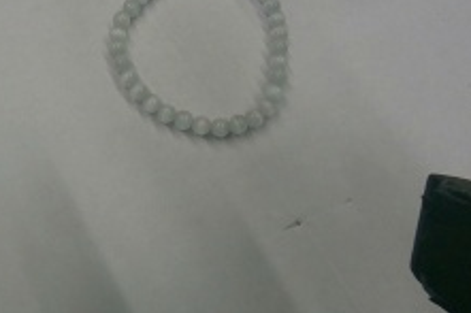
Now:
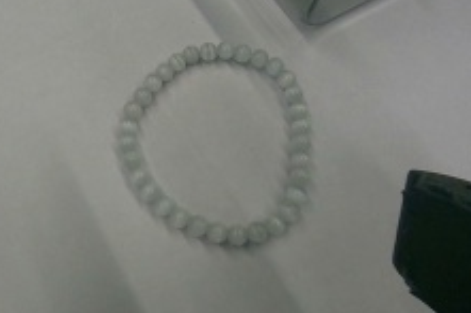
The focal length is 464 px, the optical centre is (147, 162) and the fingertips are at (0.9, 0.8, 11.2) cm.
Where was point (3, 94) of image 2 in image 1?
out of view
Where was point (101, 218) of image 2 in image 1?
[93, 115]
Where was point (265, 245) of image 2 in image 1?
[245, 137]
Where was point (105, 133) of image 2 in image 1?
[96, 42]
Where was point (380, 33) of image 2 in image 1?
out of view
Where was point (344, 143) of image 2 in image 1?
[318, 50]
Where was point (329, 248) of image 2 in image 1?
[304, 139]
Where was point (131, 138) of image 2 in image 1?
[120, 43]
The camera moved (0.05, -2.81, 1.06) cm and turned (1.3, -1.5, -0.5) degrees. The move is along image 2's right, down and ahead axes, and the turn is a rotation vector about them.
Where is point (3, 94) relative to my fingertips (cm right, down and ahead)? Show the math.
Same point in image 1: out of view, so can't triangulate
Depth by eye ≈ 15.2 cm
Right of the camera = (x - centre x) * depth / focal length = (3 - 147) * 15.2 / 464 = -4.7 cm
Down from the camera = (y - centre y) * depth / focal length = (94 - 162) * 15.2 / 464 = -2.2 cm
From the fingertips = (right, down, depth) - fingertips = (-4.7, -2.2, 15.2) - (0.9, 0.8, 11.2) = (-5.6, -3.0, 4.0) cm
Between the fingers? no
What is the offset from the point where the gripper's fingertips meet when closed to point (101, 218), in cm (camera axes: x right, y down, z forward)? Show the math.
Same point in image 1: (93, 115)
Lens distortion: small
With the camera's turn undone = (93, 115) rotated by (-1.3, 1.5, 0.5) degrees = (106, 125)
Disparity in y = 125 - 218 = -93 px
Pixels from centre = 125 - 162 = -37 px
Depth = (focal length * move down - pixels from centre * move ahead) / disparity = (464 * (-2.81) - (-37) * 1.06) / (-93) = (-1303.84 - (-39.22)) / (-93) = -1264.62 / (-93) = 13.6 cm
Right of the camera = (x - centre x) * depth / focal length = (101 - 147) * 13.6 / 464 = -1.3 cm
Down from the camera = (y - centre y) * depth / focal length = (218 - 162) * 13.6 / 464 = 1.6 cm
From the fingertips = (right, down, depth) - fingertips = (-1.3, 1.6, 13.6) - (0.9, 0.8, 11.2) = (-2.2, 0.8, 2.4) cm
Between the fingers? no
